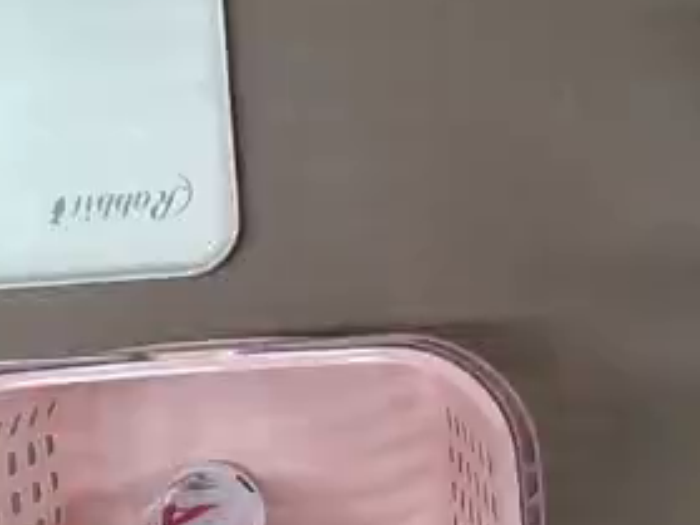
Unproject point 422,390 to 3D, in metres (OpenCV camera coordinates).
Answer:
(0.045, 0.079, 0.600)

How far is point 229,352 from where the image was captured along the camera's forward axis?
1.448ft

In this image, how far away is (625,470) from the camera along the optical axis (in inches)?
23.73

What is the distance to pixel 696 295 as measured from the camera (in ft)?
1.963

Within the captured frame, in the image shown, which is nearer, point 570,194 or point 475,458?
point 475,458

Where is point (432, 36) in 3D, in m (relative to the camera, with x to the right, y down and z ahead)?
(0.051, -0.138, 0.598)

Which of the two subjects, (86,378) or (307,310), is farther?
(307,310)

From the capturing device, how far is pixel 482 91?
1.961 ft

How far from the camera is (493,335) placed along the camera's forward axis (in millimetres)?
602

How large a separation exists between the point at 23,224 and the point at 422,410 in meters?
0.270

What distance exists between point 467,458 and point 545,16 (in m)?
0.272

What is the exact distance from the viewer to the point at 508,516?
0.433 meters

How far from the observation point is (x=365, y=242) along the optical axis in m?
0.603

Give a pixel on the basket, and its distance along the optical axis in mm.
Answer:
(495,511), 458 mm

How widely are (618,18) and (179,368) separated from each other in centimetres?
34.7

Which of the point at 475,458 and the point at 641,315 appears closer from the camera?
the point at 475,458

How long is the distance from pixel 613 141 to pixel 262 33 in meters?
0.225

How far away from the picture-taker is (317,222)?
60.3 cm
